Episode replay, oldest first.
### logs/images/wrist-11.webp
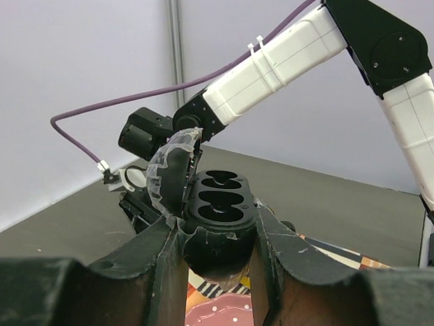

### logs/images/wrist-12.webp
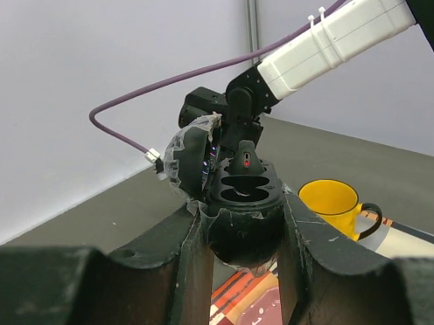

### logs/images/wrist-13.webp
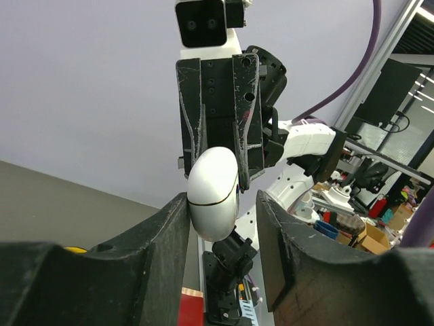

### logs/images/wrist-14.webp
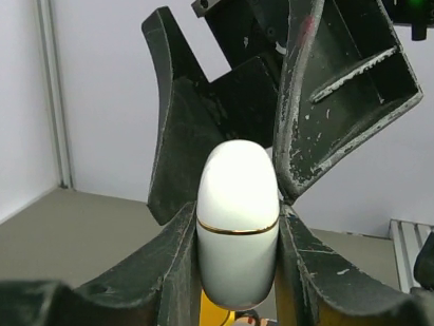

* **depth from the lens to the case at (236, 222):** 0.111 meters
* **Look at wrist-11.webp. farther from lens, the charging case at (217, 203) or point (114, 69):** point (114, 69)
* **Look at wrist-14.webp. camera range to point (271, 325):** 0.530 meters
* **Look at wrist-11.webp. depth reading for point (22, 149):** 0.675 meters
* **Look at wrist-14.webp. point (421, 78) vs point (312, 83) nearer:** point (312, 83)
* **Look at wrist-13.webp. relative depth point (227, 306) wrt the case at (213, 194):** 0.430 meters
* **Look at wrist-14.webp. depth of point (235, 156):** 0.127 meters
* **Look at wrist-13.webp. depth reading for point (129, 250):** 0.070 meters
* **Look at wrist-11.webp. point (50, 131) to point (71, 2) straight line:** 0.285 meters
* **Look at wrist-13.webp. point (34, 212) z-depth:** 0.581 meters
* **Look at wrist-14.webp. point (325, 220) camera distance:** 0.839 meters
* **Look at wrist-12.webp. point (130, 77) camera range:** 0.767 meters
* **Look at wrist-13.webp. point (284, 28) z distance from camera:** 0.694 meters
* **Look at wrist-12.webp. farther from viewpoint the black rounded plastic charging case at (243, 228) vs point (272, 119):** point (272, 119)
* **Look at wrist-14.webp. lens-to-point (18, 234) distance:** 0.757 meters
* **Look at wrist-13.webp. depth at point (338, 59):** 0.742 meters
